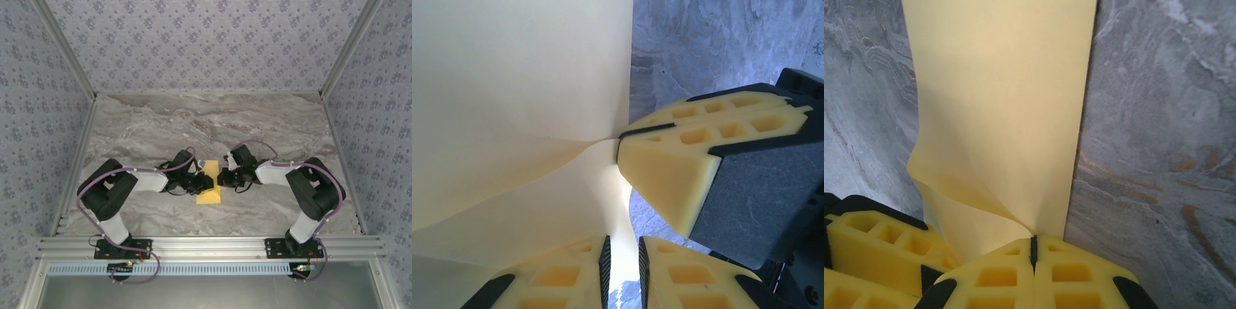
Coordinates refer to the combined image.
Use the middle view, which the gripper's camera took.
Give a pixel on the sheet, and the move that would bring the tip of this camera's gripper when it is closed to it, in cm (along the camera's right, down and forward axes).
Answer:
(521,96), offset (-2.8, -5.1, -2.5)

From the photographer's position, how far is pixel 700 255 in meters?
0.07

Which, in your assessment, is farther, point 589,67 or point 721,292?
point 589,67

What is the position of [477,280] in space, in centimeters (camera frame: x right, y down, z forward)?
(-4.3, 3.8, 7.5)

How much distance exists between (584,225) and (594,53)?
6.6 cm

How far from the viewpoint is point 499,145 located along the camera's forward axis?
0.07 meters

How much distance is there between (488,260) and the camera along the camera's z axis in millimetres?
76

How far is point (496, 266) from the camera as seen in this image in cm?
7.9

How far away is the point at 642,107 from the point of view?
0.11 metres

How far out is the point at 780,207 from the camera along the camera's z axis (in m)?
0.08

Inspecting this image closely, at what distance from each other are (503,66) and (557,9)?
22mm

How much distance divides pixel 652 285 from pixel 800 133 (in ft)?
0.20

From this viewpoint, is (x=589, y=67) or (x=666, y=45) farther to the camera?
(x=666, y=45)

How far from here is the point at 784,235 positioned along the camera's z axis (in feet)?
0.29

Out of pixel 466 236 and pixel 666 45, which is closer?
pixel 466 236

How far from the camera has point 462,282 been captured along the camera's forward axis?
2.82 inches

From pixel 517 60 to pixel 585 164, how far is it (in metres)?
0.04

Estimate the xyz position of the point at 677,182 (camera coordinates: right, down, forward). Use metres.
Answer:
(0.018, 0.009, 0.082)
